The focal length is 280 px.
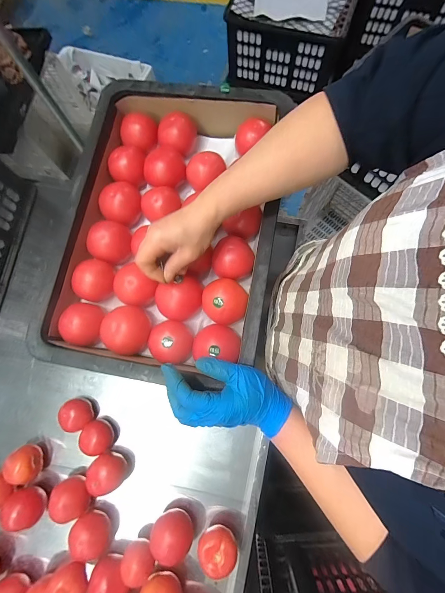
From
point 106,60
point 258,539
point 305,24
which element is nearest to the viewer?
point 258,539

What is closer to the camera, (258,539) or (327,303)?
(327,303)

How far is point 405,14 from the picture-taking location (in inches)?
48.75

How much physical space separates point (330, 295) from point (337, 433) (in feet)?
0.420

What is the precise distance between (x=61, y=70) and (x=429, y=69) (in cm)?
172.3

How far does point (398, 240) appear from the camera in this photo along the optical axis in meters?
0.213

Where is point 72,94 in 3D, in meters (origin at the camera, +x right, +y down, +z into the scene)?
(-0.785, -1.061, 1.447)

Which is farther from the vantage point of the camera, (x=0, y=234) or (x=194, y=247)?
(x=0, y=234)

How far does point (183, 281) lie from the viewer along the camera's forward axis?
42.4 cm

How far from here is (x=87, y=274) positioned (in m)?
0.436

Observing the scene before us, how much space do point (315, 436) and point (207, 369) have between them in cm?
13.3

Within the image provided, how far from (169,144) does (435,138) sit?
407mm

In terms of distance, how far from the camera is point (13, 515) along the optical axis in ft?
1.703

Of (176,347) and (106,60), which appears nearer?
(176,347)

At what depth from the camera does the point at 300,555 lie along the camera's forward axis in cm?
46.6

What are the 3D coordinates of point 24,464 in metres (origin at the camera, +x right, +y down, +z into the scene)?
(-0.398, 0.338, 0.557)

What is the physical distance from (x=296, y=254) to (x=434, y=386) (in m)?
0.307

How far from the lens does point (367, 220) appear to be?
0.817 ft

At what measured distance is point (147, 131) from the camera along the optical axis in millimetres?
508

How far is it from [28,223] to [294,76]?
134.4 cm

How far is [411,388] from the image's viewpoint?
7.54 inches

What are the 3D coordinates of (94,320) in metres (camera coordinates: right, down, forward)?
(-0.203, 0.038, 0.436)

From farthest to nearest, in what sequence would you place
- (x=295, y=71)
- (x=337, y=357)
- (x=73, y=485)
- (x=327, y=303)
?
(x=295, y=71) → (x=73, y=485) → (x=327, y=303) → (x=337, y=357)
